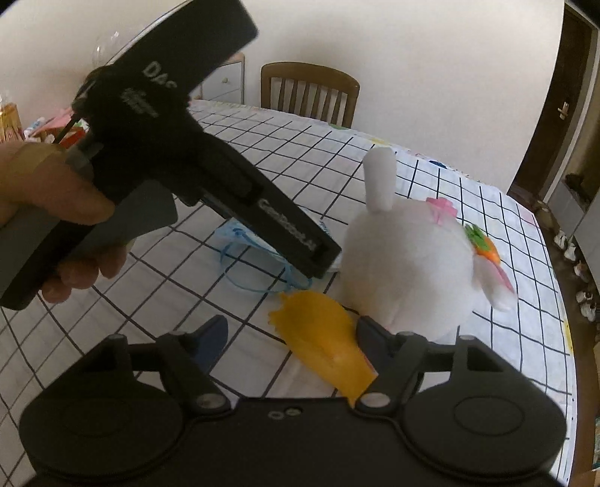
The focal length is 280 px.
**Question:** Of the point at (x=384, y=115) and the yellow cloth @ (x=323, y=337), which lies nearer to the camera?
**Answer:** It looks like the yellow cloth @ (x=323, y=337) is nearer.

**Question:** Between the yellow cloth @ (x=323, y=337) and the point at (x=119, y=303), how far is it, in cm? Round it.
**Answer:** 16 cm

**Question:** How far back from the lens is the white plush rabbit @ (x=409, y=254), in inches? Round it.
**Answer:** Depth: 6 in.

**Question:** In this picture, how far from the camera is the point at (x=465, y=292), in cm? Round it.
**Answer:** Roughly 14 cm from the viewpoint.

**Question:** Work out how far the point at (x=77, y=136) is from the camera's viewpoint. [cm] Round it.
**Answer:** Maybe 29 cm.

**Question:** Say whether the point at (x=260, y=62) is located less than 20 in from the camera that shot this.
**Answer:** no

